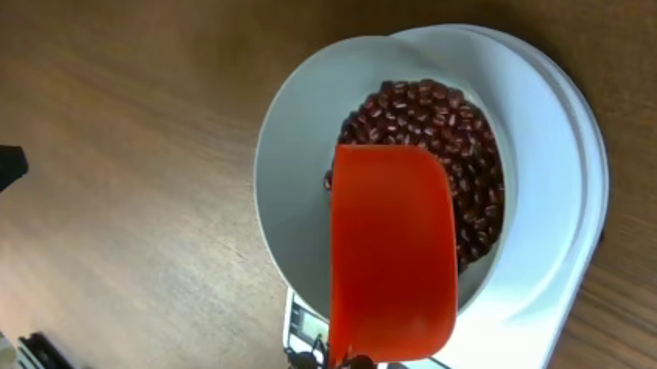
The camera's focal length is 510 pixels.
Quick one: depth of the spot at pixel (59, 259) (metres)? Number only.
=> 0.560
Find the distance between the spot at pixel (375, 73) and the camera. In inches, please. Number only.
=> 8.8
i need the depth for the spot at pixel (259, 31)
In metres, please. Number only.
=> 0.344
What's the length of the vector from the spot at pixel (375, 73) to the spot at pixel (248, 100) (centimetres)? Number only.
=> 15.3
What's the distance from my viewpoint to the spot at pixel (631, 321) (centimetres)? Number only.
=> 21.9
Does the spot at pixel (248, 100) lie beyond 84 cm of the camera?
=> no
